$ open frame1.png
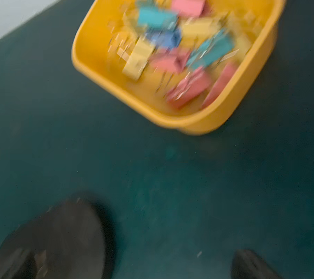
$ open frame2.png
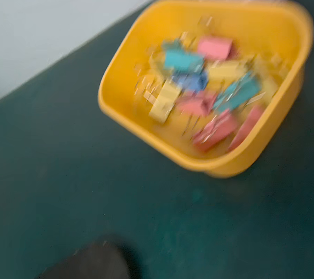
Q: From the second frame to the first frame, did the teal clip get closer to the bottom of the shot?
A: no
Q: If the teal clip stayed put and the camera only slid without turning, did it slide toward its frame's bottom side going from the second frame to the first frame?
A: yes
